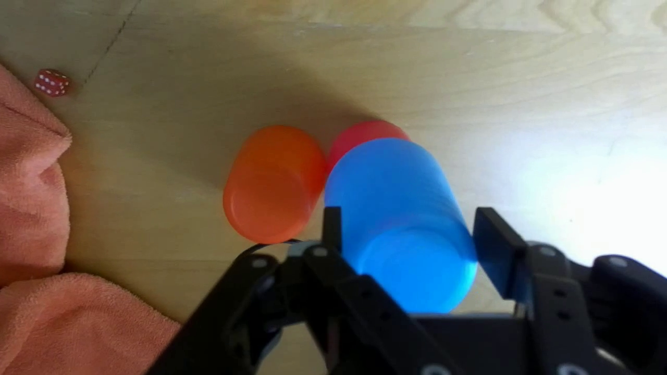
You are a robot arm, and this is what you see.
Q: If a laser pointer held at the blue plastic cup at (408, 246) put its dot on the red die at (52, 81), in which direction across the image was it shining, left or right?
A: Left
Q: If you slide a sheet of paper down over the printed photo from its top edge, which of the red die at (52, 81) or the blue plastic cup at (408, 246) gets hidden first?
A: The red die
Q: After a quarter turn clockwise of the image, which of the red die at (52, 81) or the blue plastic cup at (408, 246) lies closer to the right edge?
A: The red die
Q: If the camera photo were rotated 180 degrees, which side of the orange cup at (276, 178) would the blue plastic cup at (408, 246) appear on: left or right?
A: Left
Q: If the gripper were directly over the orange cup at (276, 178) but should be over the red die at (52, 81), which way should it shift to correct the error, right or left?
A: Left
